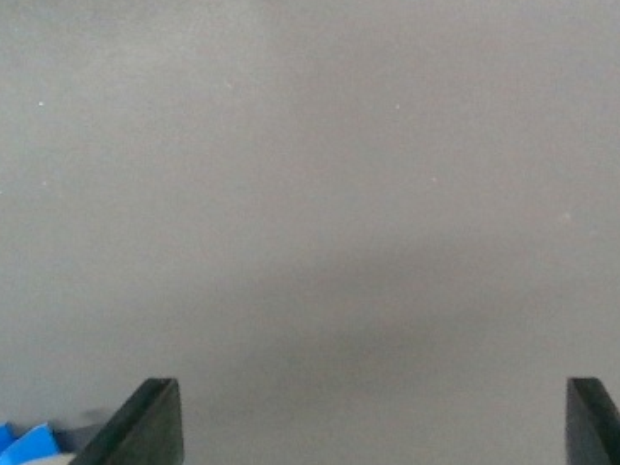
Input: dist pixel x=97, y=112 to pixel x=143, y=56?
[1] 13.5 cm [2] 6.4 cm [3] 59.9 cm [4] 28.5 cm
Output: 2
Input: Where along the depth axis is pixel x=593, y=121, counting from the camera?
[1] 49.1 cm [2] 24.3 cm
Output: 1
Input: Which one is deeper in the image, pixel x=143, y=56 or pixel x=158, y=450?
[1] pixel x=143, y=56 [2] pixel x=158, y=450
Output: 1
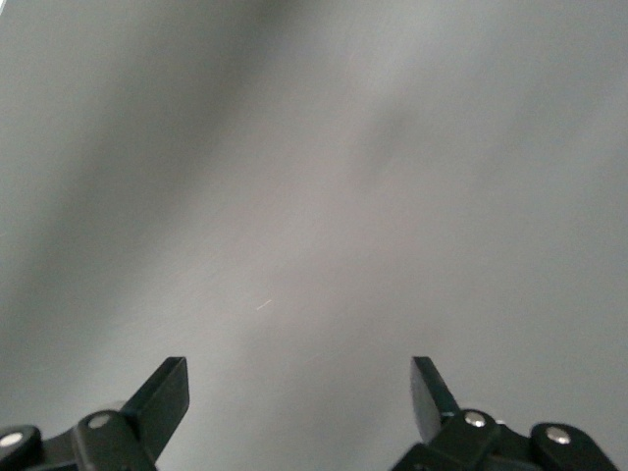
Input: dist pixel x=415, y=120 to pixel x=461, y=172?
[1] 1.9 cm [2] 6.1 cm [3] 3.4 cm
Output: 2
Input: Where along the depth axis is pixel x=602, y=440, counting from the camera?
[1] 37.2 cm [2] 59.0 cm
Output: 1
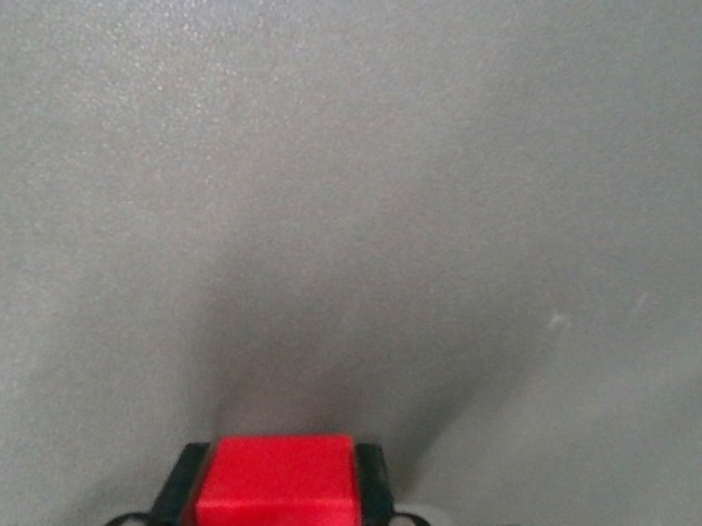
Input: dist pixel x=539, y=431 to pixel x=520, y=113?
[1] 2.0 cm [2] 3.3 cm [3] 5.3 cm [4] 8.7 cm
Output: 4
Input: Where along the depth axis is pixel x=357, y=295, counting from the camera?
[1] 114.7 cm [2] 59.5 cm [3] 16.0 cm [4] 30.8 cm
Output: 3
